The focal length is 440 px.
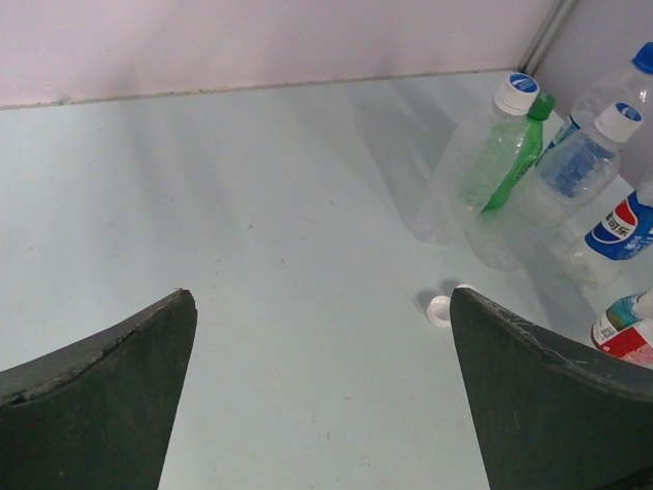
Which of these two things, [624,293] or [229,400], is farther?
[624,293]

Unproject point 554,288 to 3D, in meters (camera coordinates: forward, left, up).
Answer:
(0.516, -0.268, -0.051)

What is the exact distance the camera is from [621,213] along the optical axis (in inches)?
17.08

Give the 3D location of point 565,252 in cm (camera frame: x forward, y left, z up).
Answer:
(53.5, -29.1, -0.9)

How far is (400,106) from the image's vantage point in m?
0.688

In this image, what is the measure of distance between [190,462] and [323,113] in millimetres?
481

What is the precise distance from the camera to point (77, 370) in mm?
82

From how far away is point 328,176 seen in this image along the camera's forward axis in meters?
0.563

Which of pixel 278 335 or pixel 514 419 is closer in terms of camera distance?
pixel 514 419

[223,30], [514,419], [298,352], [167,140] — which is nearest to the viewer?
[514,419]

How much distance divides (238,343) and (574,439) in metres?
0.359

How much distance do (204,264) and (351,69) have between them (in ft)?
1.422

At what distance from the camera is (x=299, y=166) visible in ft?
1.850

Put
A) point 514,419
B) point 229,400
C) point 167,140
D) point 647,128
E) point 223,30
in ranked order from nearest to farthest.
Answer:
point 514,419
point 229,400
point 167,140
point 223,30
point 647,128

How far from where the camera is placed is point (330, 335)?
0.427 m

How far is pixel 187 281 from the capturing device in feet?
1.427

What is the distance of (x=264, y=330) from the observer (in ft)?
1.371

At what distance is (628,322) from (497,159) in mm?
194

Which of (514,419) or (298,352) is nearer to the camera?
(514,419)

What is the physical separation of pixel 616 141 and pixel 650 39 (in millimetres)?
443

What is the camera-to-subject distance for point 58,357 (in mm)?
90

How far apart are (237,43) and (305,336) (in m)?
0.421

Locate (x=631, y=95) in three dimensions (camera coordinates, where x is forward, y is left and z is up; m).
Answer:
(0.425, -0.297, 0.146)
